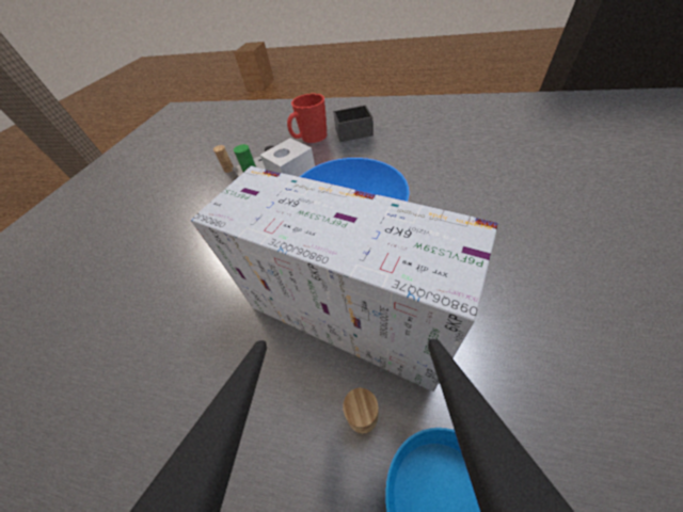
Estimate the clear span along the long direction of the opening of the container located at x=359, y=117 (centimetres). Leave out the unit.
7.1

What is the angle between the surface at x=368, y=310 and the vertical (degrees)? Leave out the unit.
0

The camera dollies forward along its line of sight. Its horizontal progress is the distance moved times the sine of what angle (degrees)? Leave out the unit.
40

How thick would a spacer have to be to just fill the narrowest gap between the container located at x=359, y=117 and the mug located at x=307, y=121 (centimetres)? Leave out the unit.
1.9

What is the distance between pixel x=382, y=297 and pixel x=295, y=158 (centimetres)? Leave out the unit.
39.6

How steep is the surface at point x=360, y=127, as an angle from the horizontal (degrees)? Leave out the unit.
90

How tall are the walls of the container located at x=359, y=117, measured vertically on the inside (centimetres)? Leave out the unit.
3.9

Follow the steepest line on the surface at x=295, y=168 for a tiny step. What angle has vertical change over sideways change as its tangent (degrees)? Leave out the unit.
90

